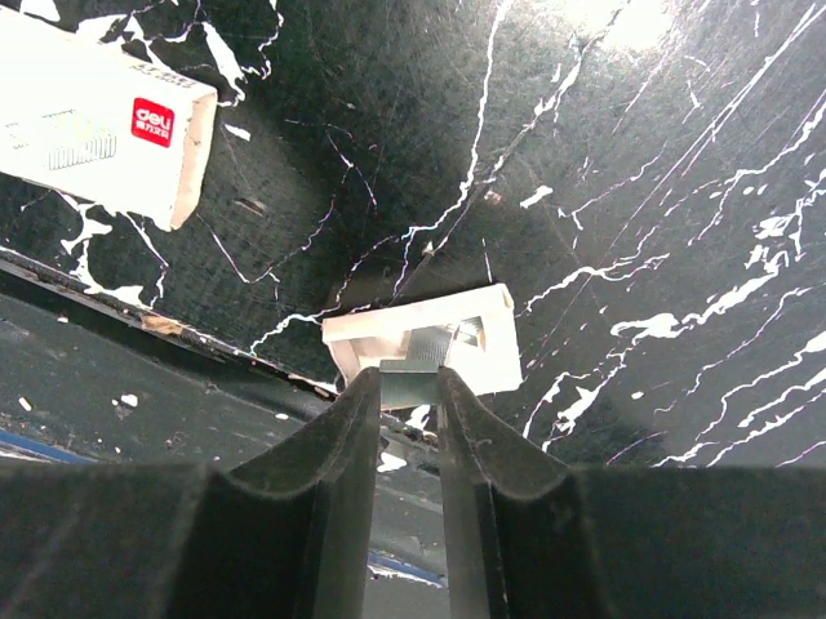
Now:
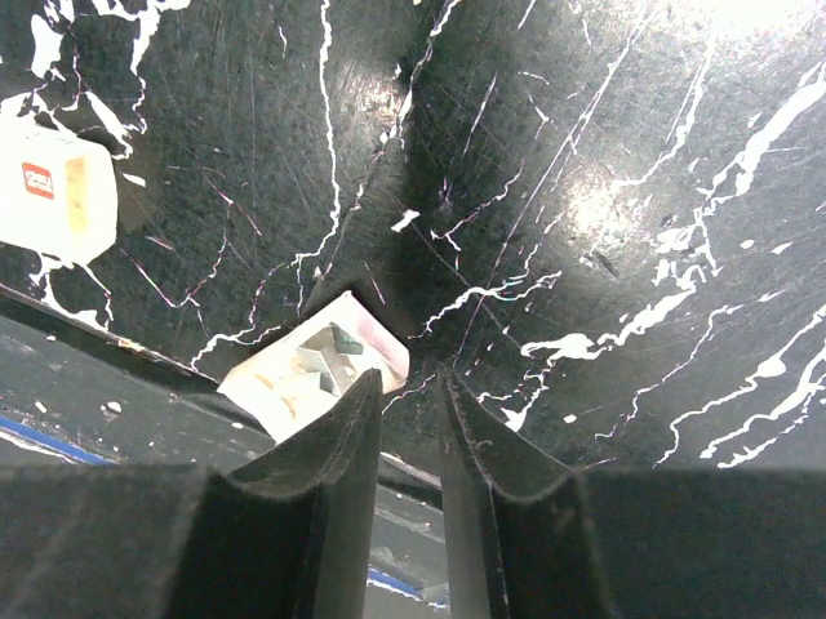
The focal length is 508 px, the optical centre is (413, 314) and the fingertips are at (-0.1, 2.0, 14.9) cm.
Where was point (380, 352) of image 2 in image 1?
[477, 332]
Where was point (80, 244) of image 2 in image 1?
[186, 200]
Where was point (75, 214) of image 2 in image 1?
[188, 165]
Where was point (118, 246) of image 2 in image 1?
[196, 210]
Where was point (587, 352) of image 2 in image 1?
[670, 331]
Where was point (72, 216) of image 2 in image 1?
[185, 167]
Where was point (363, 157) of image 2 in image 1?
[512, 128]
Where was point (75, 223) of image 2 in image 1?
[185, 176]
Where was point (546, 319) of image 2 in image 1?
[643, 299]
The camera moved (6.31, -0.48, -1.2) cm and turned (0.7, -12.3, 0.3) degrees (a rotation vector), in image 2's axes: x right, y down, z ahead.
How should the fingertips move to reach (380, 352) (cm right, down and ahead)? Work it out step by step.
Match in image 1: (477, 332)
Lens distortion: small
Without the rotation = (477, 332) rotated by (-0.7, 12.3, -0.3) degrees = (593, 339)
Parallax in x = 593 - 380 = 213 px
Pixels from centre = 593 - 413 = 180 px
Depth = (focal length · move right - pixels from centre · move ahead) / parallax = (508 · 6.31 - 180 · (-1.2)) / 213 = (3205.48 - (-216)) / 213 = 3421.48 / 213 = 16.1 cm
Right of the camera = (x - centre x) · depth / focal length = (380 - 413) · 16.1 / 508 = -1.0 cm
Down from the camera = (y - centre y) · depth / focal length = (352 - 314) · 16.1 / 508 = 1.2 cm
From the fingertips = (right, down, depth) - fingertips = (-1.0, 1.2, 16.1) - (-0.1, 2.0, 14.9) = (-0.9, -0.8, 1.2) cm
Between the fingers? maybe
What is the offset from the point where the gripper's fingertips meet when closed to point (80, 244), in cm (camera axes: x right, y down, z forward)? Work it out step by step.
Match in image 1: (186, 200)
Lens distortion: small
Without the rotation = (186, 200) rotated by (-0.7, 12.3, -0.3) degrees = (307, 215)
Parallax in x = 307 - 80 = 227 px
Pixels from centre = 307 - 413 = -106 px
Depth = (focal length · move right - pixels from centre · move ahead) / parallax = (508 · 6.31 - (-106) · (-1.2)) / 227 = (3205.48 - 127.2) / 227 = 3078.28 / 227 = 13.6 cm
Right of the camera = (x - centre x) · depth / focal length = (80 - 413) · 13.6 / 508 = -8.9 cm
Down from the camera = (y - centre y) · depth / focal length = (244 - 314) · 13.6 / 508 = -1.9 cm
From the fingertips = (right, down, depth) - fingertips = (-8.9, -1.9, 13.6) - (-0.1, 2.0, 14.9) = (-8.8, -3.9, -1.3) cm
Between the fingers? no
